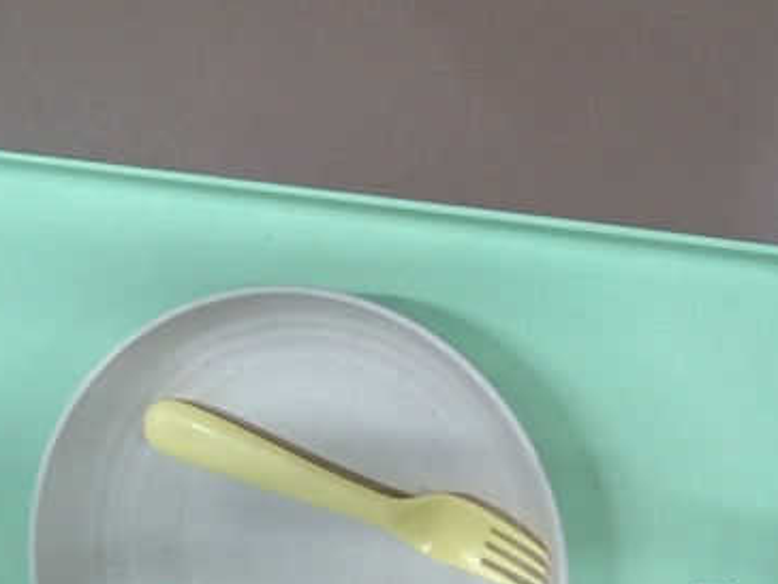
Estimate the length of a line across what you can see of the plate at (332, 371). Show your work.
Actual span ≈ 19.1 cm
Edges: (33, 550), (563, 550)
Span in pixels = 563 - 33 = 530 px
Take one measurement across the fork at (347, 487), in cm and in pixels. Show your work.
Actual span ≈ 15.6 cm
Edges: (148, 411), (547, 565)
Span in pixels = √((547 - 148)² + (565 - 411)²) = 428 px
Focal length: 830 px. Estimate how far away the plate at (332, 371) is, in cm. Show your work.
Depth = focal length · actual span / span in pixels = 830 · 19.1 / 530 = 29.9 cm
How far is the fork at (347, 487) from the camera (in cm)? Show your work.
Depth = focal length · actual span / span in pixels = 830 · 15.6 / 428 = 30.3 cm
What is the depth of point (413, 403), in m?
0.305
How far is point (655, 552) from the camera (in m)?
0.294
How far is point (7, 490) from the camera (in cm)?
33.0
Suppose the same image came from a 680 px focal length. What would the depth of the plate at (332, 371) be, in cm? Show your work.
Depth = focal length · actual span / span in pixels = 680 · 19.1 / 530 = 24.5 cm
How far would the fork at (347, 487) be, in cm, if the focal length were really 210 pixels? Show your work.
Depth = focal length · actual span / span in pixels = 210 · 15.6 / 428 = 7.7 cm
